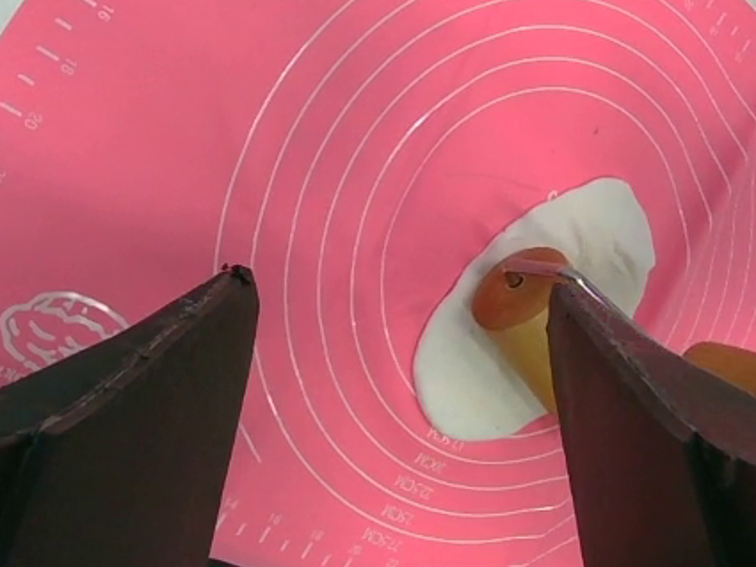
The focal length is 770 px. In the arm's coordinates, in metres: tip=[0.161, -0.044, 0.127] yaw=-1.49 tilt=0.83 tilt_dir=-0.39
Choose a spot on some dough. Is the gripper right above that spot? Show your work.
Dough: pixel (477, 402)
Where the gripper would land: (250, 199)
Gap right in the image ≈ 0.088 m
Gap up in the image ≈ -0.088 m
Image right, in the arm's axes = (cos(yaw), sin(yaw)) = (cos(-1.49), sin(-1.49)) = (0.081, -0.997)
Image up, in the arm's axes = (-sin(yaw), cos(yaw)) = (0.997, 0.081)
Move = gap right × image right + gap up × image up = 0.088 × (0.081, -0.997) + (-0.088) × (0.997, 0.081) = (-0.081, -0.095) m
Target = tip + move = (0.161, -0.044) + (-0.081, -0.095) = (0.080, -0.139) m
Distance to move = √((-0.081)² + (-0.095)²) = 0.125 m
Lined up (within 0.02 m)? 0.125 ≥ 0.02, so no
